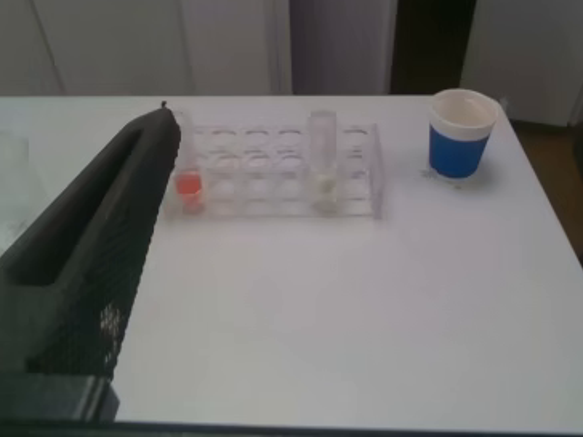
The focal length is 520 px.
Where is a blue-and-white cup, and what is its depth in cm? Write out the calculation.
Pixel: (462, 111)
Edge pixels: (439, 172), (471, 92)
Apparent size = sqrt((471 - 439)^2 + (172 - 92)^2) = 86 px
Actual size ≈ 10.0 cm
Distance = focal length * actual size / apparent size = 520 * 10.0 / 86 = 60.5 cm
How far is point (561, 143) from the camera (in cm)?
180.9
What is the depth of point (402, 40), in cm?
238.5
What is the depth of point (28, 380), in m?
0.063
